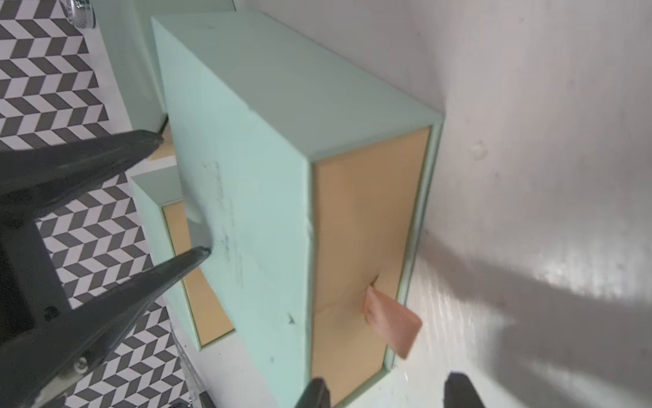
Pixel (x=128, y=241) is how far from the camera in cm? Round it.
Answer:
It's roughly 78cm from the lens.
Need to know if pixel (x=567, y=307) is further from the camera than pixel (x=370, y=266). (Y/N)
Answer:
N
How long would a straight line from pixel (x=338, y=113) to pixel (x=128, y=241) be in cm? Round it.
Answer:
It's about 80cm.
Quick one: depth of pixel (x=469, y=272) in cm? Round it.
Answer:
Close to 9cm.
How far does pixel (x=499, y=357) sit from pixel (x=370, y=266) in cm? Round it.
Answer:
The distance is about 3cm.
Estimate depth: pixel (x=499, y=357). Answer in cm. Round it.
Answer:
Somewhere near 9cm.
I need to know if pixel (x=527, y=198) is closer than 10cm to the camera. (Y/N)
Answer:
Y
If I'm looking through this camera, how far away is pixel (x=338, y=113) in cm? Round it.
Answer:
Roughly 9cm from the viewpoint.
